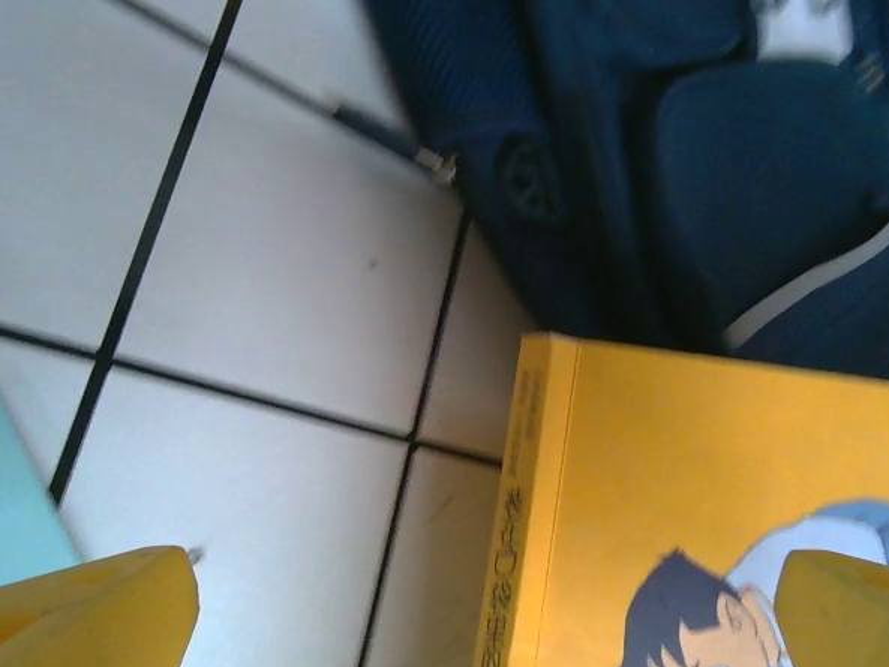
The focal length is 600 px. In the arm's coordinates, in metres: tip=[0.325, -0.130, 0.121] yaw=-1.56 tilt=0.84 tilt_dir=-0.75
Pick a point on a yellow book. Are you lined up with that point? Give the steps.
Yellow book: pixel (667, 475)
Going straight down, the gripper lands at: (263, 506)
Error right in the image: about 0.064 m
Error up in the image: about 0.012 m
Image right, in the arm's axes = (cos(yaw), sin(yaw)) = (cos(-1.56), sin(-1.56)) = (0.011, -1.000)
Image up, in the arm's axes = (-sin(yaw), cos(yaw)) = (1.000, 0.011)
Move = error right * image right + error up * image up = 0.064 * (0.011, -1.000) + 0.012 * (1.000, 0.011) = (0.013, -0.064) m
Goal = tip + move = (0.325, -0.130) + (0.013, -0.064) = (0.338, -0.194) m
Length of the move = sqrt(0.013^2 + (-0.064)^2) = 0.065 m
Lined up (within 0.02 m)? 0.065 >= 0.02, so no
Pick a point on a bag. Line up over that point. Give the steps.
Bag: pixel (684, 179)
Going straight down, the gripper lands at: (263, 506)
Error right in the image: about 0.133 m
Error up in the image: about 0.118 m
Image right, in the arm's axes = (cos(yaw), sin(yaw)) = (cos(-1.56), sin(-1.56)) = (0.011, -1.000)
Image up, in the arm's axes = (-sin(yaw), cos(yaw)) = (1.000, 0.011)
Move = error right * image right + error up * image up = 0.133 * (0.011, -1.000) + 0.118 * (1.000, 0.011) = (0.119, -0.132) m
Goal = tip + move = (0.325, -0.130) + (0.119, -0.132) = (0.444, -0.262) m
Length of the move = sqrt(0.119^2 + (-0.132)^2) = 0.178 m
Lined up already (within 0.02 m)? 0.178 >= 0.02, so no
